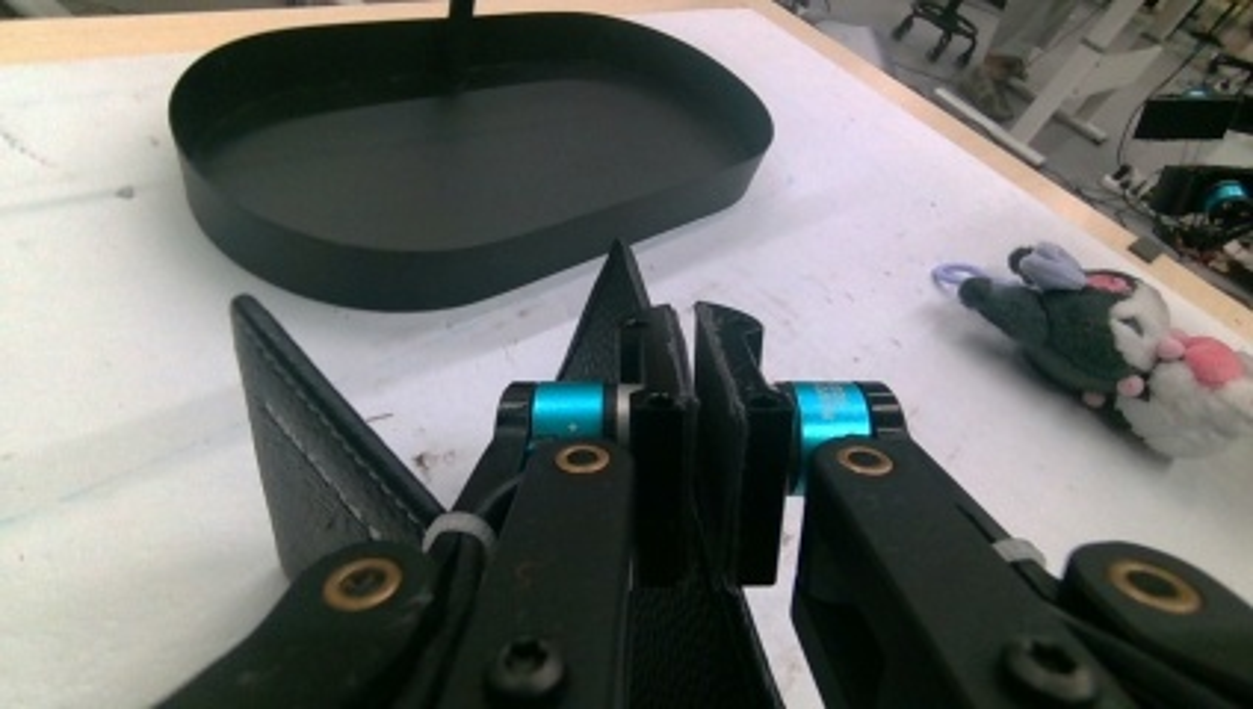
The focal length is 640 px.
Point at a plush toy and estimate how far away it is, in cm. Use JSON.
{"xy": [1086, 317], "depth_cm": 29.3}
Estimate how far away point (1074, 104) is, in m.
2.443
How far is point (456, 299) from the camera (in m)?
0.240
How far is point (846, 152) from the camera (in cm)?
43.4
